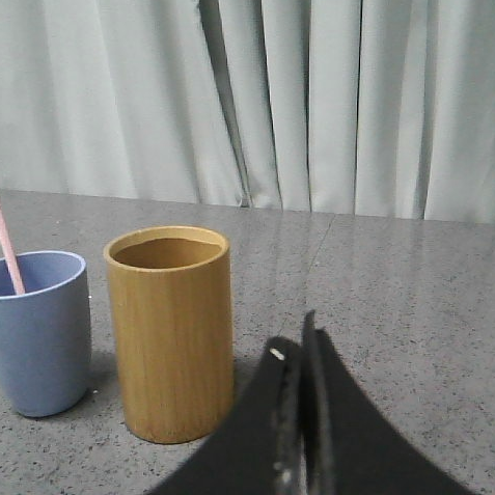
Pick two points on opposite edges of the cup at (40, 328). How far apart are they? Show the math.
Real span: about 12.1 cm
Edges: (17, 256), (67, 408)
Apparent span = sqrt((67 - 17)^2 + (408 - 256)^2) = 160 px
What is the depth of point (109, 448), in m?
0.35
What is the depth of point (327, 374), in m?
0.09
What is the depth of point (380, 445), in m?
0.07
